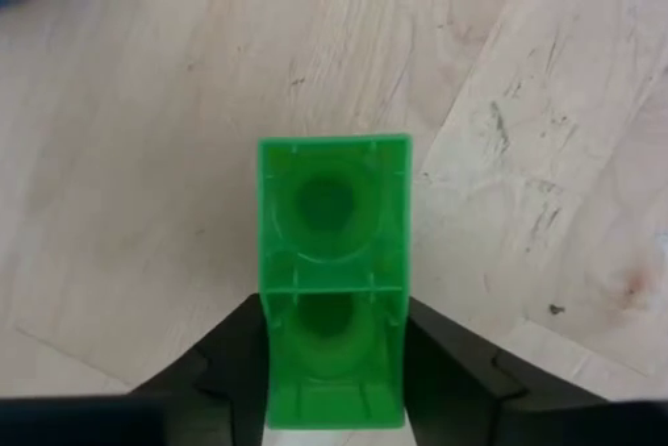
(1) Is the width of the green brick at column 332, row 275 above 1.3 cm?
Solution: yes
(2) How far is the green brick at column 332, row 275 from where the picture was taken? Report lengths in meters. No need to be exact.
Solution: 0.09 m
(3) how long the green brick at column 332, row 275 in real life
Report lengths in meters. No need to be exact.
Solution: 0.06 m
